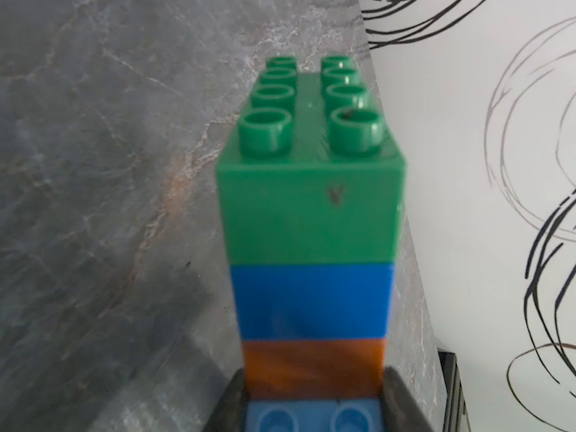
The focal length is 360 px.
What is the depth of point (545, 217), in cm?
36.7
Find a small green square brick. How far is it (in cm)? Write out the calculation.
Position in the image: (311, 204)
Opposite edges: (215, 170), (405, 166)
Apparent span = sqrt((405 - 215)**2 + (170 - 166)**2) = 190 px
Physical span ~ 3.1 cm
Depth = focal length * physical span / apparent span = 360 * 3.1 / 190 = 5.9 cm
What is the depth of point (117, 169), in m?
0.103
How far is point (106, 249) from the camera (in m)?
0.098
